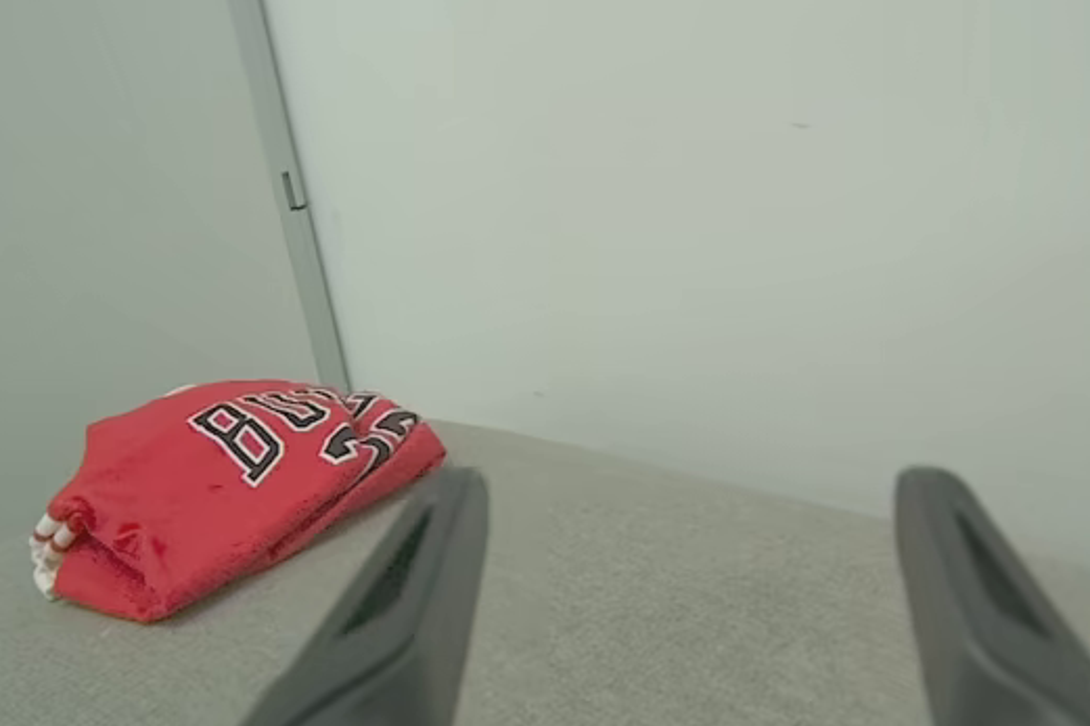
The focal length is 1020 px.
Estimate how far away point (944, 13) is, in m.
0.564
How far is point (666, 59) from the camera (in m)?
0.678
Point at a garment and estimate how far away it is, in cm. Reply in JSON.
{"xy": [222, 490], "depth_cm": 48.6}
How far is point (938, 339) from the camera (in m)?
0.628
